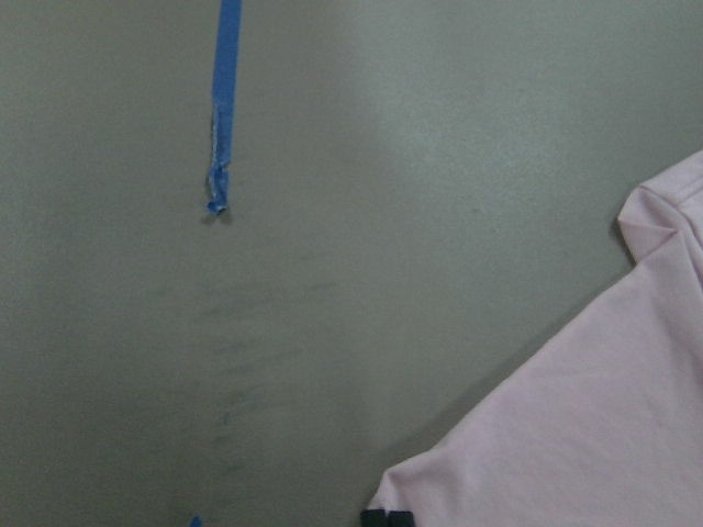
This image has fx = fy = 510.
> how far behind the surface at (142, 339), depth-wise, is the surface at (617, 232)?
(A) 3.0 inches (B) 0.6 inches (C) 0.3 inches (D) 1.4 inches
D
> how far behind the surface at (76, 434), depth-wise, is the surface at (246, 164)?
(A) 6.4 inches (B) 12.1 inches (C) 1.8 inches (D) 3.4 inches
C
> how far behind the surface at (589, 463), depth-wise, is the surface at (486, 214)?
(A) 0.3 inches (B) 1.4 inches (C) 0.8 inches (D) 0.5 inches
B
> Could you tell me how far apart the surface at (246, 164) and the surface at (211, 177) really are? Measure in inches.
0.6 inches.
